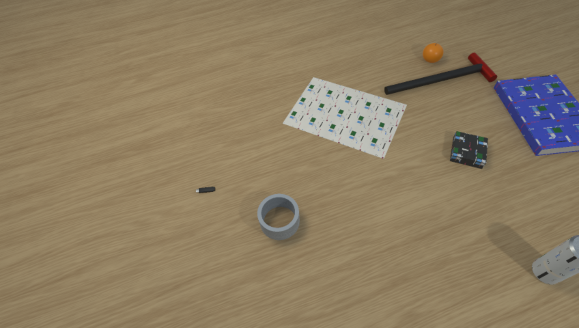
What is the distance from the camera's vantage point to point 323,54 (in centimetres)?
114.0

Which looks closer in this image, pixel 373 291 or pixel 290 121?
pixel 373 291

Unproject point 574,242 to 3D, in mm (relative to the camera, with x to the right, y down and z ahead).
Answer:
(502, 138, 605)

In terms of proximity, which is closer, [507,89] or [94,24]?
[507,89]

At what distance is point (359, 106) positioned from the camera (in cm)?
99.7

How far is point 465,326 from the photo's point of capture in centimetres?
66.0

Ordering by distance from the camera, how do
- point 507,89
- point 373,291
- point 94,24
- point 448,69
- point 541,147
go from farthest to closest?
point 94,24, point 448,69, point 507,89, point 541,147, point 373,291

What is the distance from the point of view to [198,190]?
0.863 metres

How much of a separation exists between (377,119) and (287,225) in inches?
16.66

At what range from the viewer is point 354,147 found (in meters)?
0.915

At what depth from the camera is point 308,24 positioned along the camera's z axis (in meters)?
1.238

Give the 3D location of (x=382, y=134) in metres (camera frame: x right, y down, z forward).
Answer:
(0.252, -0.081, 0.936)

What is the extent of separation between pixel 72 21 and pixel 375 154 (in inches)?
50.31

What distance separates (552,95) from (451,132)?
11.94 inches

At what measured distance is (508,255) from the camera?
0.732 meters

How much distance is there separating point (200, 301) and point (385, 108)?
695 millimetres

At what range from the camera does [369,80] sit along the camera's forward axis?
105.7 centimetres

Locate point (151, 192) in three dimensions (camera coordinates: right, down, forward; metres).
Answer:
(-0.352, 0.072, 0.873)

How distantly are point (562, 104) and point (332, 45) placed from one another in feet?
2.228

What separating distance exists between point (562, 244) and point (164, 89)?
1078 mm

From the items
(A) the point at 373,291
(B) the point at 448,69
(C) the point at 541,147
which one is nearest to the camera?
(A) the point at 373,291

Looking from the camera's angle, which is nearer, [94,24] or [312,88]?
[312,88]

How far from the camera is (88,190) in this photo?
88.8 cm
